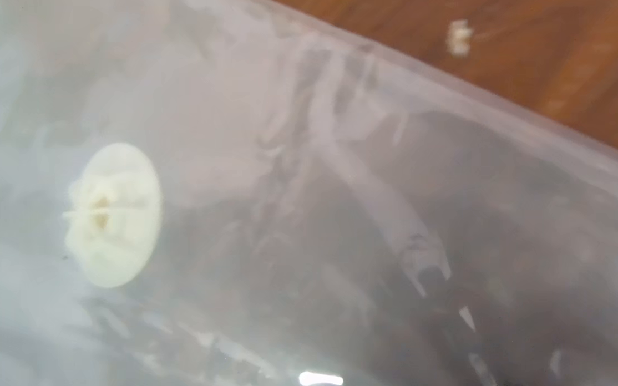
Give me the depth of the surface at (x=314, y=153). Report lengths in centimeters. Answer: 12.8 centimeters.
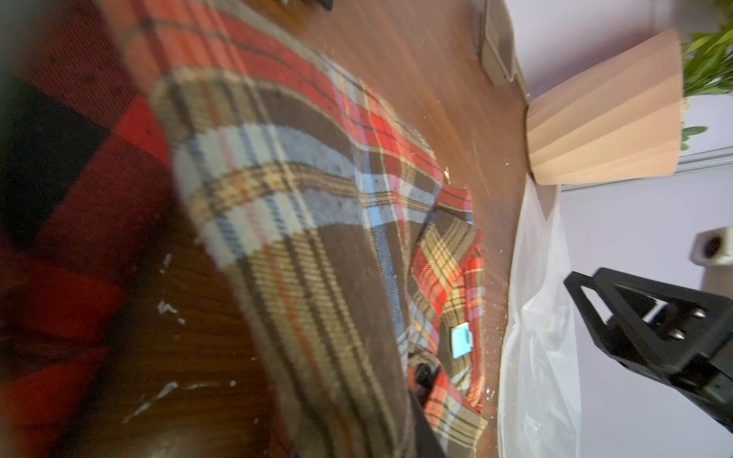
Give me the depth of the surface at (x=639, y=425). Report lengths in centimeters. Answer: 49.8 centimeters.
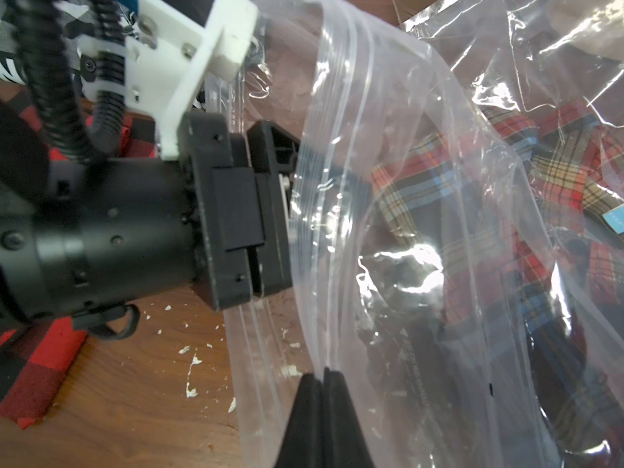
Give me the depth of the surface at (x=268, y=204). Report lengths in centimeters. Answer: 13.1 centimeters.
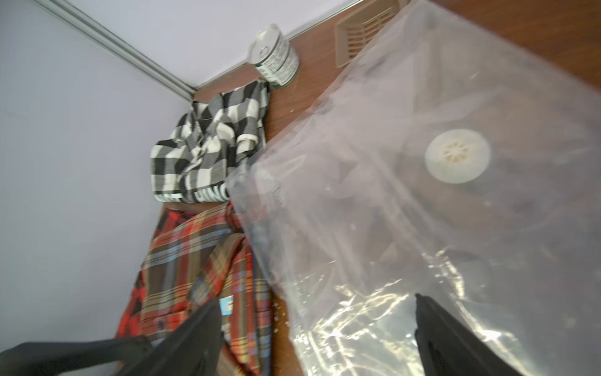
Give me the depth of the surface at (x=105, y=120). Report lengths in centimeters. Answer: 55.8 centimeters.
